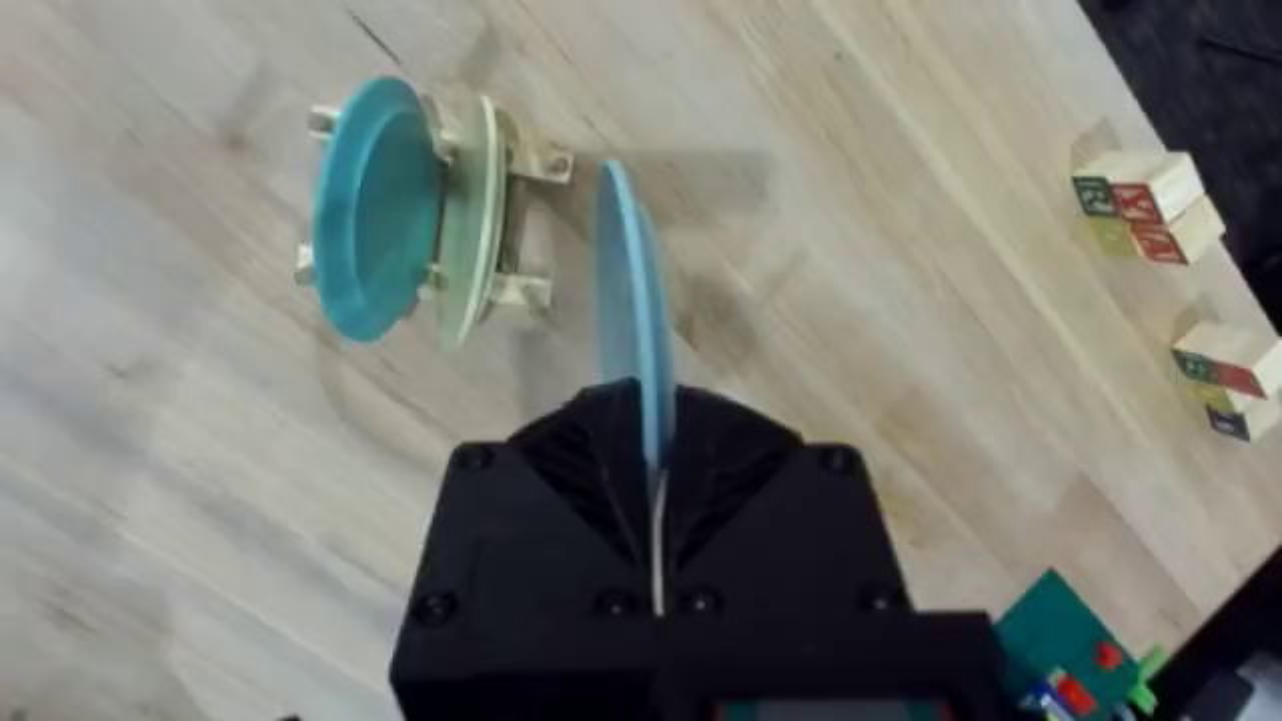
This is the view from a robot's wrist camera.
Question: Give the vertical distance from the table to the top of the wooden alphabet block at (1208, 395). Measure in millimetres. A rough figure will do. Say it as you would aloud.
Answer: thirty-one millimetres

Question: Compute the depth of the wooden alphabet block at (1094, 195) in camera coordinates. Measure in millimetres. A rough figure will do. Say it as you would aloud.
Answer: four hundred sixty-two millimetres

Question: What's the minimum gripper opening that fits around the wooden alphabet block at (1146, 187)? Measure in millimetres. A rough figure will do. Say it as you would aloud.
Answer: forty-one millimetres

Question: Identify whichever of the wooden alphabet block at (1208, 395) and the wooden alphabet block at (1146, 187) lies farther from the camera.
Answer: the wooden alphabet block at (1208, 395)

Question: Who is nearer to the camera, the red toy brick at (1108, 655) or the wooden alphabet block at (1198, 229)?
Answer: the wooden alphabet block

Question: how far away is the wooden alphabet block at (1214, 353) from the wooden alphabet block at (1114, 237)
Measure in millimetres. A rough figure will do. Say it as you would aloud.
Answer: one hundred fifteen millimetres

